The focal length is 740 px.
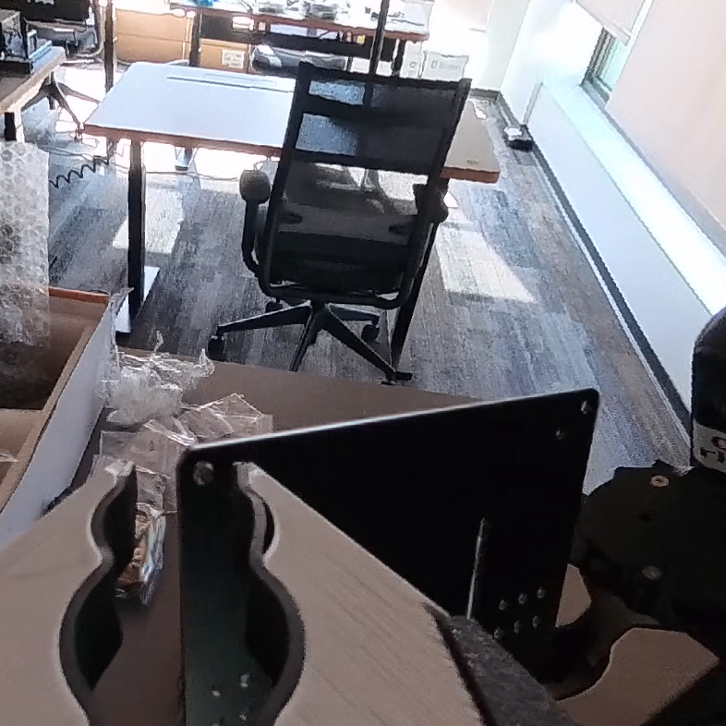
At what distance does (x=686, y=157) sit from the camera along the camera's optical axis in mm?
3574

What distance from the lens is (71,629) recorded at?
82 mm

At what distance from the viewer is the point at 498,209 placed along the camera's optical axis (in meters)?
4.570

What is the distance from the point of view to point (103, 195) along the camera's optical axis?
3.838 m

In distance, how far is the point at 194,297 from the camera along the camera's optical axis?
309.5cm

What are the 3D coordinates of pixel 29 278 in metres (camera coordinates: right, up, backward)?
(-0.254, 0.064, -0.551)

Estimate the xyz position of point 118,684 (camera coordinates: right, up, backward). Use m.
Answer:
(-0.138, -0.182, -0.379)

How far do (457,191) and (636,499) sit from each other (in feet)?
14.777

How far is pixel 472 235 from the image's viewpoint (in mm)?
4166

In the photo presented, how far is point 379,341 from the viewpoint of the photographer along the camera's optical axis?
3.059m

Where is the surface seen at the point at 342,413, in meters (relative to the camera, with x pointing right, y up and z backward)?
(-0.023, -0.048, -0.664)

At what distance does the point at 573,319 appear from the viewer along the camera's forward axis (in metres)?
3.556

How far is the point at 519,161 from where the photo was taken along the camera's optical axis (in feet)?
17.528
